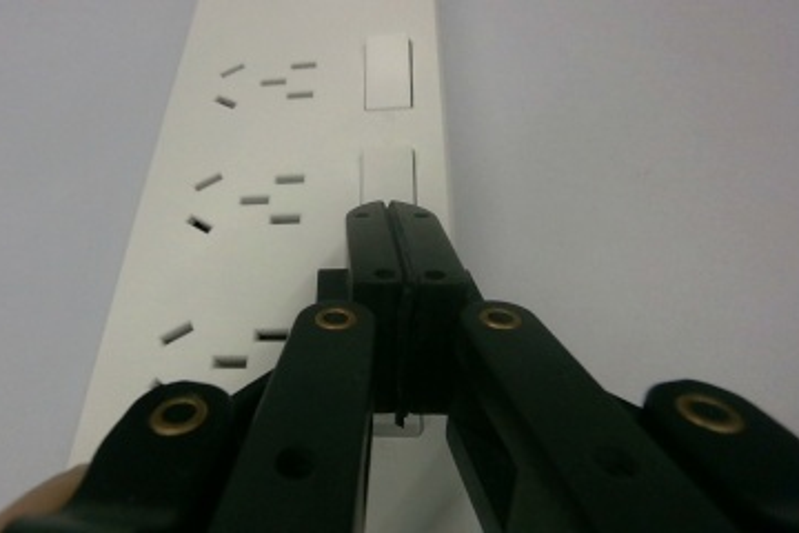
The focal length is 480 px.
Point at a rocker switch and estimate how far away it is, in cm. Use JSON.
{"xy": [387, 174], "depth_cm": 13.0}
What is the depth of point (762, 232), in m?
0.13
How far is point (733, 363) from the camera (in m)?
0.12
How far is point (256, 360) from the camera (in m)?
0.11
